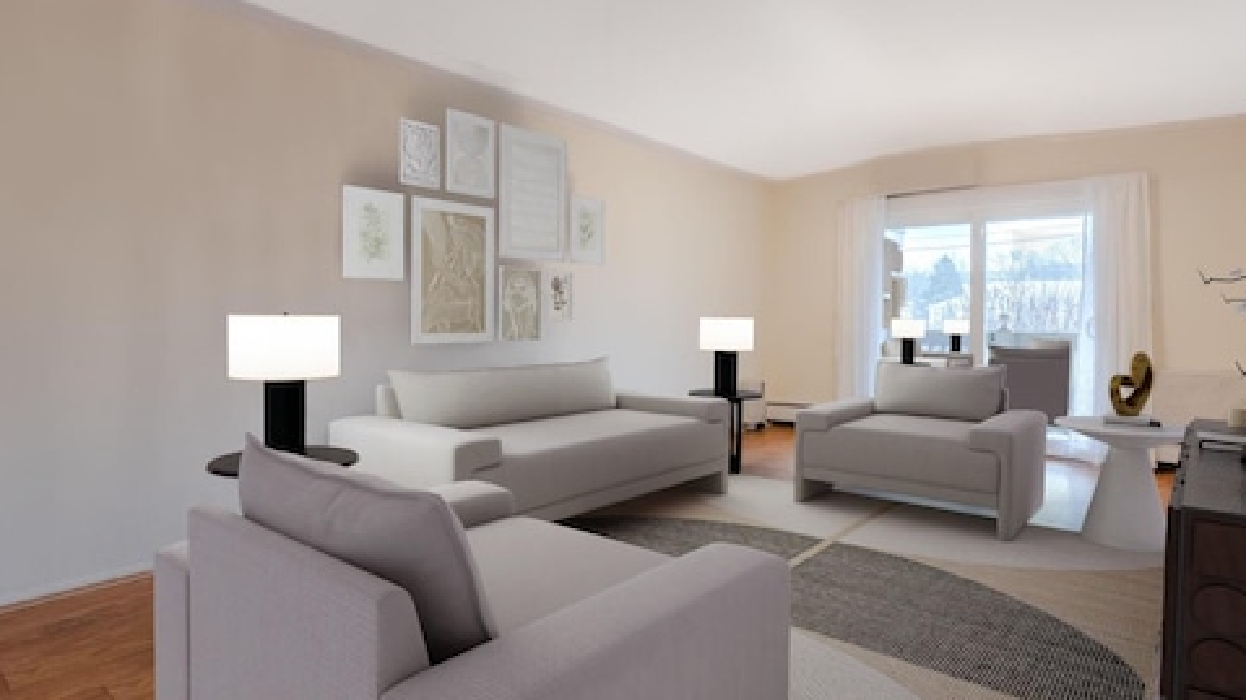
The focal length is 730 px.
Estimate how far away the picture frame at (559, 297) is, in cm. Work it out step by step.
Edges: (559, 270), (559, 324)
Real size ~ 35.1 cm
Size in the image = 324 - 270 = 54 px
Distance = focal length * real size / size in the image = 730 * 35.1 / 54 = 474.5 cm
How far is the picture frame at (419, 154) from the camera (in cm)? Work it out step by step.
Edges: (419, 121), (419, 188)
Real size ~ 36.3 cm
Size in the image = 188 - 121 = 67 px
Distance = focal length * real size / size in the image = 730 * 36.3 / 67 = 395.5 cm
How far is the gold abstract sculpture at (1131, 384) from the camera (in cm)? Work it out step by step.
Edges: (1139, 351), (1130, 417)
Real size ~ 31.8 cm
Size in the image = sqrt((1139 - 1130)**2 + (417 - 351)**2) = 67 px
Distance = focal length * real size / size in the image = 730 * 31.8 / 67 = 346.5 cm
